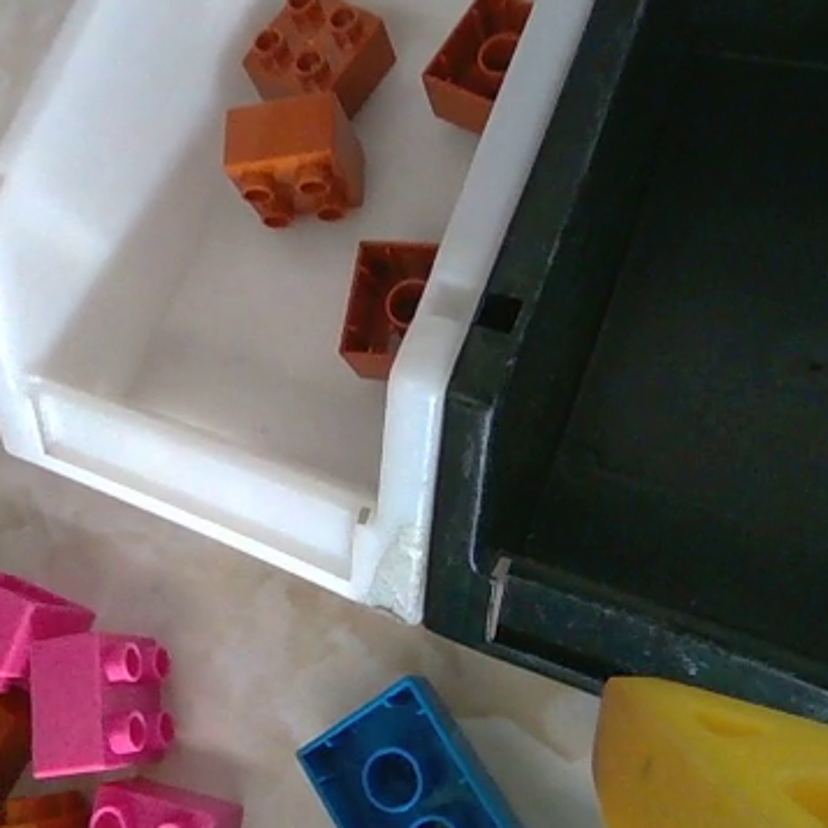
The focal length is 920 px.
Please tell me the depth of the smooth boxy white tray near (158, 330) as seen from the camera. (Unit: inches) 10.8 in
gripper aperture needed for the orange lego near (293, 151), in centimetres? 3.8 cm
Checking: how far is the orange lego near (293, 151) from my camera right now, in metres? 0.241 m
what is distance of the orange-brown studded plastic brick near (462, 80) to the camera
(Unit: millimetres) 251 mm
